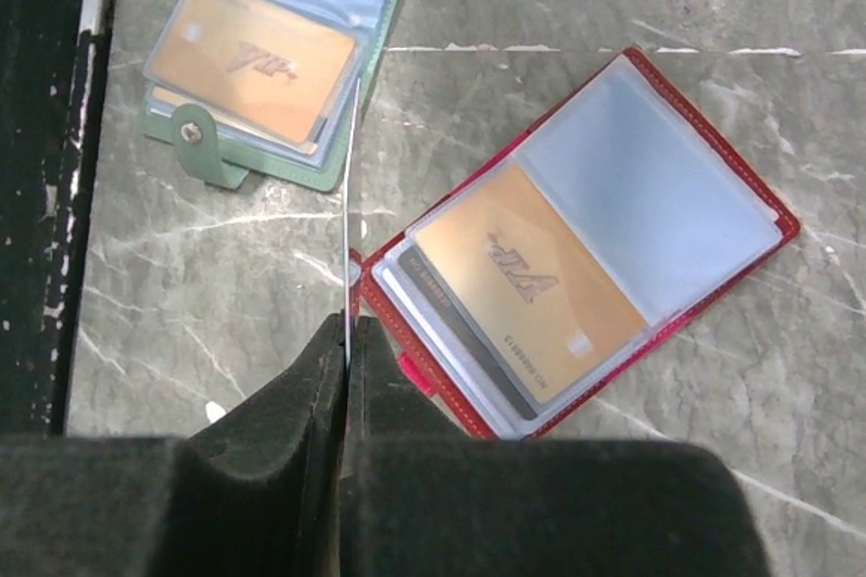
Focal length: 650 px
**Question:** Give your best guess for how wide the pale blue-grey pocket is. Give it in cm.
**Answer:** 6.1 centimeters

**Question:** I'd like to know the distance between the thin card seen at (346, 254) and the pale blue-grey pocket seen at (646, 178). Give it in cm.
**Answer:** 12.9 centimeters

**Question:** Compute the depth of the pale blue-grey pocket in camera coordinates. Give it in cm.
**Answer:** 26.2 centimeters

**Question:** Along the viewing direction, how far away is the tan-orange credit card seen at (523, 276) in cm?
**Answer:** 26.5 centimeters

